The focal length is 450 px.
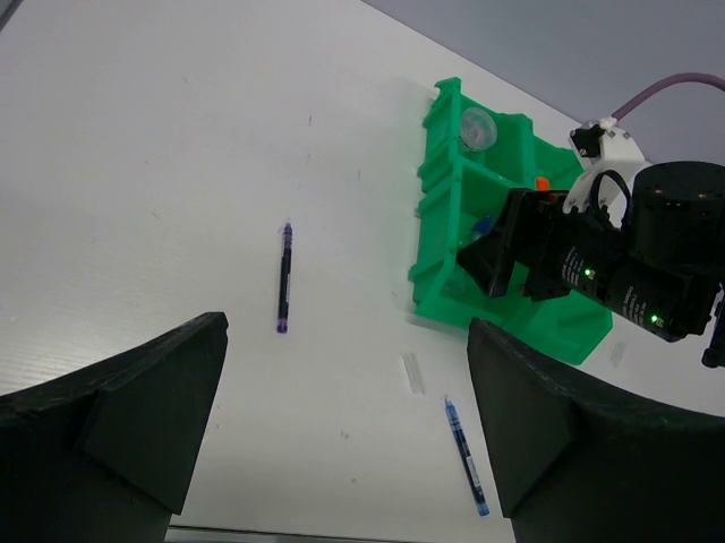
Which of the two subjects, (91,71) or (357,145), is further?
(357,145)

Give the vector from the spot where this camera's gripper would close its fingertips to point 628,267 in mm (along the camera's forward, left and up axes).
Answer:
(173, -200, 22)

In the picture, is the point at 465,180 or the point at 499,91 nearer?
the point at 465,180

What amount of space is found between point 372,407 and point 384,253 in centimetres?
17.2

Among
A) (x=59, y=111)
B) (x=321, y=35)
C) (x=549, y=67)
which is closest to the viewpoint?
(x=59, y=111)

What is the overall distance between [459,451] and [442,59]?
0.577m

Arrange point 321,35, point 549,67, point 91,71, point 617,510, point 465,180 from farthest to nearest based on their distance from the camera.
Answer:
point 549,67
point 321,35
point 465,180
point 91,71
point 617,510

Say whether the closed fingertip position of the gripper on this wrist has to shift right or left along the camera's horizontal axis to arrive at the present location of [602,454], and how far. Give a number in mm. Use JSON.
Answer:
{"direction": "right", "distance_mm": 41}

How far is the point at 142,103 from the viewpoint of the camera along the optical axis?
44.1 centimetres

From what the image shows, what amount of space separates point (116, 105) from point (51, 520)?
0.453 meters

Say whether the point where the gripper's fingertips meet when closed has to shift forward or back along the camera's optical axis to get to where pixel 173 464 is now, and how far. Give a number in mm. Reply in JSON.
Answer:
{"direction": "back", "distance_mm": 39}

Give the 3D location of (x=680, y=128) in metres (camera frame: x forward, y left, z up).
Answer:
(0.812, -0.587, 0.272)

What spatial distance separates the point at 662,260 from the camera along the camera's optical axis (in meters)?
0.284

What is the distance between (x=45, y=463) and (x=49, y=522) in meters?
0.013

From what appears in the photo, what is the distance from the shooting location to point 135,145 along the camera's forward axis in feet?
1.388

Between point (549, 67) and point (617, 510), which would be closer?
point (617, 510)

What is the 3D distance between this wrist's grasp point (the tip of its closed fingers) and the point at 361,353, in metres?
0.310

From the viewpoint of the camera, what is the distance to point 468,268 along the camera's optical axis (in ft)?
1.470

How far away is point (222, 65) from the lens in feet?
1.652

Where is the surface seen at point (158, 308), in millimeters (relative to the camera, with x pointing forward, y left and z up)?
(380, 176, -28)

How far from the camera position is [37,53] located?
412 millimetres

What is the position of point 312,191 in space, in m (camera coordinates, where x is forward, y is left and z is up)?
(0.496, 0.056, 0.093)

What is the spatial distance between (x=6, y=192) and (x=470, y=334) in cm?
40.0

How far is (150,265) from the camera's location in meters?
0.390

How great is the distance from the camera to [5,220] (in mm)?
352

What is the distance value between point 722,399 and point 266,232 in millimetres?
767

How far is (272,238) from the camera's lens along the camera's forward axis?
0.454m
